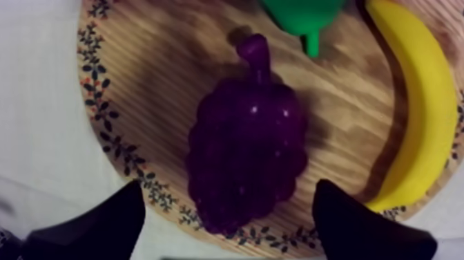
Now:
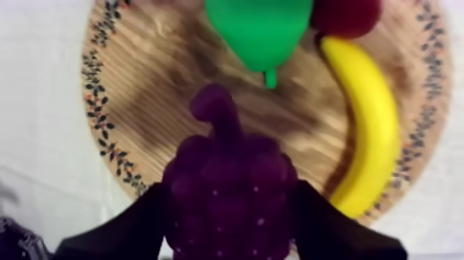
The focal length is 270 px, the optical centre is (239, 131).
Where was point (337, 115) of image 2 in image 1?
[384, 86]
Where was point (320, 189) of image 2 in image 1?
[367, 175]
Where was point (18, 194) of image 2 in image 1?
[13, 205]
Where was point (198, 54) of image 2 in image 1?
[222, 20]
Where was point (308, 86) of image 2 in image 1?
[352, 54]
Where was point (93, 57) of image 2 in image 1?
[91, 31]
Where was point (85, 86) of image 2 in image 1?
[83, 68]
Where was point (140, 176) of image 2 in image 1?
[154, 175]
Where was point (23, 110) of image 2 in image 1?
[11, 107]
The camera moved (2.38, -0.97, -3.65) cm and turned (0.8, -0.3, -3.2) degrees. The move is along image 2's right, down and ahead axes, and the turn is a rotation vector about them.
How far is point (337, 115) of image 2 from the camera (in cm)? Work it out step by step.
In image 1: (384, 86)
Lens distortion: too large to triangulate
Depth ≈ 19.4 cm
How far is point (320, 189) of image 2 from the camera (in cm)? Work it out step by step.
In image 1: (367, 175)
Lens distortion: too large to triangulate
Depth ≈ 21.6 cm
